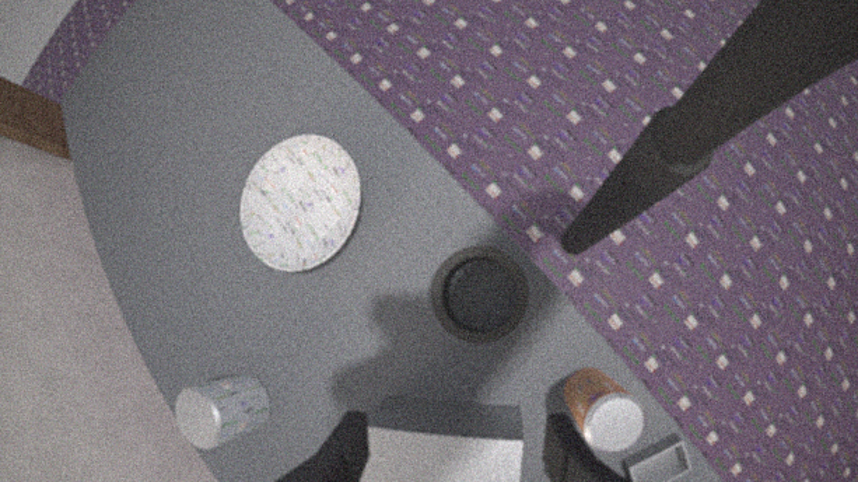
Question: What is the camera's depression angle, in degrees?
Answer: 76

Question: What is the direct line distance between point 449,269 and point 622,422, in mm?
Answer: 216

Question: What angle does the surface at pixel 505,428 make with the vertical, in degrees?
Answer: 0

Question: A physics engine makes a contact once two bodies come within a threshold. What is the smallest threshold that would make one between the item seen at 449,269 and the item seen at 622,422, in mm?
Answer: 84

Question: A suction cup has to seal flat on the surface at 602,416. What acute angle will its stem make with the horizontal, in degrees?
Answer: 89

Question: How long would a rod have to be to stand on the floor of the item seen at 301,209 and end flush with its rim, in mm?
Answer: 39

